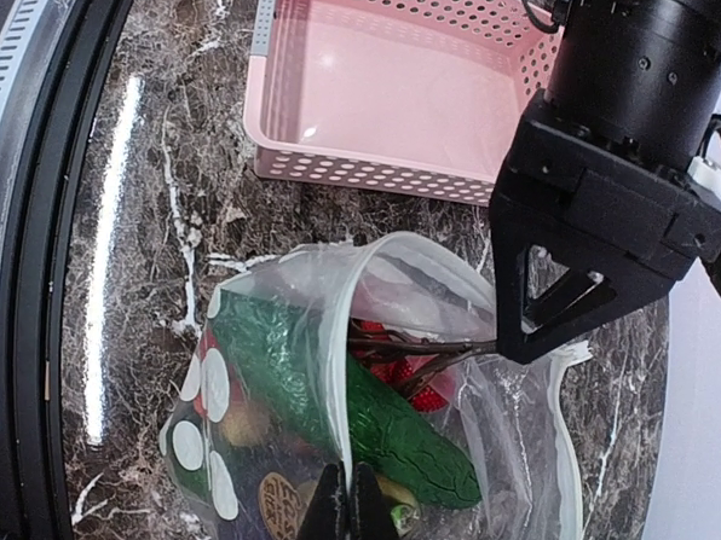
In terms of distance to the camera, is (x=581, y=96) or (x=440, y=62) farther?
(x=440, y=62)

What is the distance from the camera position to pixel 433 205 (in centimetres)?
35.8

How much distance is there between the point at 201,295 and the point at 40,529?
0.808 ft

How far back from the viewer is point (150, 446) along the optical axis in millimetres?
258

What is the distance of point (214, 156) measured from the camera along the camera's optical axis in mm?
297

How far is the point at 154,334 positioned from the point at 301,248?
0.420 feet

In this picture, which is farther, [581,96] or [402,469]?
[402,469]

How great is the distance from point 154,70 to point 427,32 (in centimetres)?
27.0

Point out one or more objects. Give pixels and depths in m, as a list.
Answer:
- green cucumber [394,416]: 0.163 m

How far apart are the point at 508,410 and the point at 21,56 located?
445 millimetres

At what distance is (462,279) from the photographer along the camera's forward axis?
0.531 feet

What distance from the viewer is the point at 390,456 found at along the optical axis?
161 millimetres

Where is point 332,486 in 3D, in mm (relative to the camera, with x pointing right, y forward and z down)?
(-6, 80, 46)

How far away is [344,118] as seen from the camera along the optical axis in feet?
1.098

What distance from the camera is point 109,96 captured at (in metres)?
0.271

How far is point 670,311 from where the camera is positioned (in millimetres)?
502

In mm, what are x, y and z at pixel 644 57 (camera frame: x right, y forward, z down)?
(78, 84, -58)

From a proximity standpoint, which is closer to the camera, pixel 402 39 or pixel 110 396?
pixel 110 396
